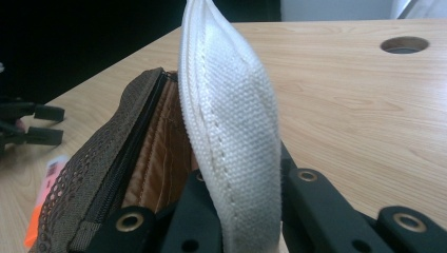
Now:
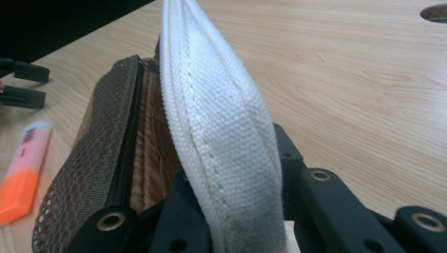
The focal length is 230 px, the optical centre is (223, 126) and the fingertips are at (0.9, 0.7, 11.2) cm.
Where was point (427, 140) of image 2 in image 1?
[384, 153]
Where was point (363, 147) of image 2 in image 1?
[334, 161]
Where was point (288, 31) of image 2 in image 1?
[272, 65]
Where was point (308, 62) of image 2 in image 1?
[289, 92]
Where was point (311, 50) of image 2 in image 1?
[292, 81]
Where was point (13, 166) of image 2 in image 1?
[40, 197]
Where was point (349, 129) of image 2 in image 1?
[323, 147]
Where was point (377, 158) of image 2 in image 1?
[345, 170]
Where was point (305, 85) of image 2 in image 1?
[287, 112]
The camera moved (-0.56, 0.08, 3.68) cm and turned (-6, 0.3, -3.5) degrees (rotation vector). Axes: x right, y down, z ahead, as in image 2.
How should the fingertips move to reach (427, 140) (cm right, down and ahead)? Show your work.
Same point in image 1: (384, 153)
Lens distortion: small
With the camera's turn undone = (384, 153) rotated by (6, -0.3, 3.5) degrees = (380, 138)
Shift in x = 380 − 427 = -47 px
Pixels from centre = 380 − 223 = 157 px
Depth = (focal length × move right − pixels from centre × move ahead) / shift = (230 × (-0.56) − 157 × 3.68) / (-47) = (-128.8 − 577.76) / (-47) = -706.56 / (-47) = 15.0 cm
Right of the camera ≈ 13.5 cm
Down from the camera ≈ 1.0 cm
Offset = (right, down, depth) − fingertips = (13.5, 1.0, 15.0) − (0.9, 0.7, 11.2) = (12.6, 0.3, 3.8) cm
Between the fingers? no
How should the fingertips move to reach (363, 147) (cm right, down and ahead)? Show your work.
Same point in image 1: (334, 161)
Lens distortion: small
With the camera's turn undone = (334, 161) rotated by (6, -0.3, 3.5) degrees = (330, 143)
Shift in x = 330 − 363 = -33 px
Pixels from centre = 330 − 223 = 107 px
Depth = (focal length × move right − pixels from centre × move ahead) / shift = (230 × (-0.56) − 107 × 3.68) / (-33) = (-128.8 − 393.76) / (-33) = -522.56 / (-33) = 15.8 cm
Right of the camera = (x − centre x) × depth / focal length = (363 − 223) × 15.8 / 230 = 9.6 cm
Down from the camera = (y − centre y) × depth / focal length = (147 − 126) × 15.8 / 230 = 1.4 cm
Offset = (right, down, depth) − fingertips = (9.6, 1.4, 15.8) − (0.9, 0.7, 11.2) = (8.7, 0.7, 4.6) cm
Between the fingers? no
